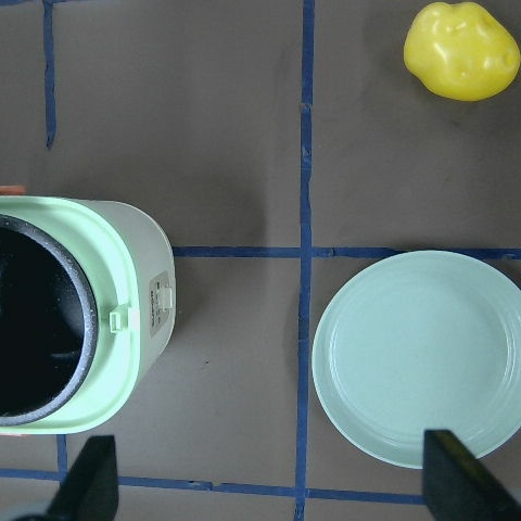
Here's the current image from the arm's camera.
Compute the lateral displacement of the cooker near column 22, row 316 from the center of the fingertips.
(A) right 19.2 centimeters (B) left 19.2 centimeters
(B)
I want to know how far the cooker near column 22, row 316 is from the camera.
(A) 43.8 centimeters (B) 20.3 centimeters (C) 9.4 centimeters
(A)
